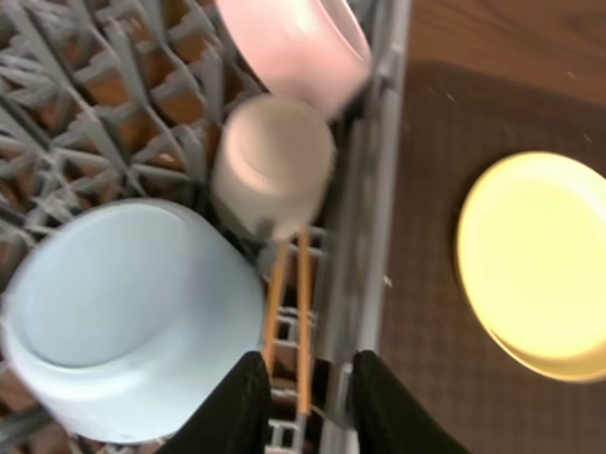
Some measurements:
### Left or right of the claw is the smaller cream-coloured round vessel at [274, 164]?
left

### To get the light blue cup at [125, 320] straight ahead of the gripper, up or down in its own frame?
down

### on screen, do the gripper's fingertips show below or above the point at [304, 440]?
above

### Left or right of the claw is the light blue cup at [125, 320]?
left

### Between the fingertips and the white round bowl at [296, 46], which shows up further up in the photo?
the white round bowl at [296, 46]

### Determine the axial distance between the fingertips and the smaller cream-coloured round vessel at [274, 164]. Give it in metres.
around 0.134 m

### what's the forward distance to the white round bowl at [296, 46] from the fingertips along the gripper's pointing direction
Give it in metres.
around 0.191 m

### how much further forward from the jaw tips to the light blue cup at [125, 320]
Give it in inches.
around 2.5 in

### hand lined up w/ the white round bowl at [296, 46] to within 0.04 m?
no

